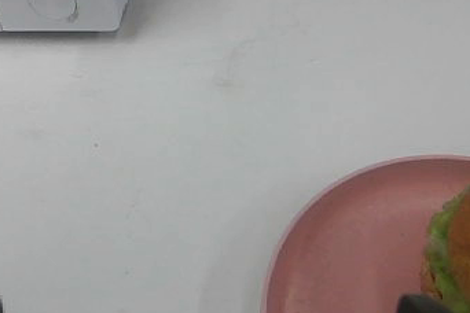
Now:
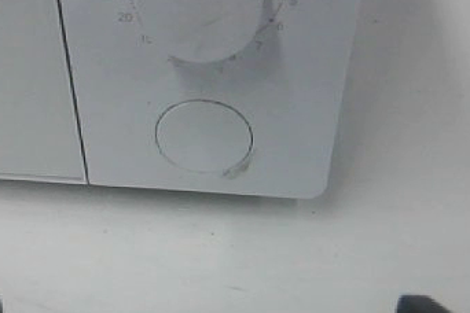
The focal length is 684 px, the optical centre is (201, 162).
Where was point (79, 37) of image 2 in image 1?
out of view
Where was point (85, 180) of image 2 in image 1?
[0, 28]
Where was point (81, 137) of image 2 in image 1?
out of view
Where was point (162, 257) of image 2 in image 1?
[42, 65]
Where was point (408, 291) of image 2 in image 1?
[160, 71]
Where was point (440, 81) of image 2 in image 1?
out of view
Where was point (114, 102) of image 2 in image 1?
out of view
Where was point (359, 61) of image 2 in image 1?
out of view
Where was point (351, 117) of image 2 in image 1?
out of view
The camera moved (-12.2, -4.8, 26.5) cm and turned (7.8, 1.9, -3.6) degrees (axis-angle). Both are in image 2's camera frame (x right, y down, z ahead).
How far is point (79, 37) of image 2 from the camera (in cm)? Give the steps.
Same point in image 1: out of view, so can't triangulate
Estimated depth: about 22.7 cm
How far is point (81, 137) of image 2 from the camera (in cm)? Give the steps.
Same point in image 1: out of view, so can't triangulate
Estimated depth: about 26.0 cm
